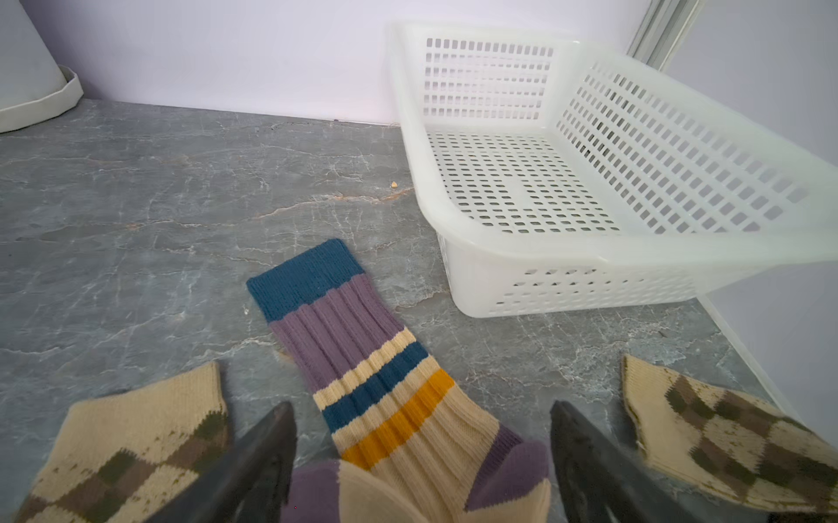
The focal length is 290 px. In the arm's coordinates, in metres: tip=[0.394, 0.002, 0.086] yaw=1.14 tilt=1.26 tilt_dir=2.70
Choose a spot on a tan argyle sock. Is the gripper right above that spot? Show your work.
Tan argyle sock: pixel (714, 436)
Going straight down, the gripper lands at: (412, 476)
Error right in the picture ~ 0.169 m
Error up in the picture ~ 0.020 m
Picture right, in the arm's axes = (cos(yaw), sin(yaw)) = (cos(1.14), sin(1.14)) = (0.418, 0.909)
Picture up, in the arm's axes = (-sin(yaw), cos(yaw)) = (-0.909, 0.418)
Move = error right * picture right + error up * picture up = 0.169 * (0.418, 0.909) + 0.020 * (-0.909, 0.418) = (0.052, 0.162) m
Goal = tip + move = (0.394, 0.002) + (0.052, 0.162) = (0.446, 0.164) m
Length of the move = sqrt(0.052**2 + 0.162**2) = 0.170 m
Lined up (within 0.02 m)? 0.170 >= 0.02, so no
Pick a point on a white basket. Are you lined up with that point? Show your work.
White basket: pixel (586, 173)
Going straight down, the gripper lands at: (412, 476)
Error right in the picture ~ 0.196 m
Error up in the picture ~ 0.284 m
Picture right, in the arm's axes = (cos(yaw), sin(yaw)) = (cos(1.14), sin(1.14)) = (0.418, 0.909)
Picture up, in the arm's axes = (-sin(yaw), cos(yaw)) = (-0.909, 0.418)
Move = error right * picture right + error up * picture up = 0.196 * (0.418, 0.909) + 0.284 * (-0.909, 0.418) = (-0.176, 0.297) m
Goal = tip + move = (0.394, 0.002) + (-0.176, 0.297) = (0.218, 0.299) m
Length of the move = sqrt((-0.176)**2 + 0.297**2) = 0.345 m
Lined up (within 0.02 m)? 0.345 >= 0.02, so no
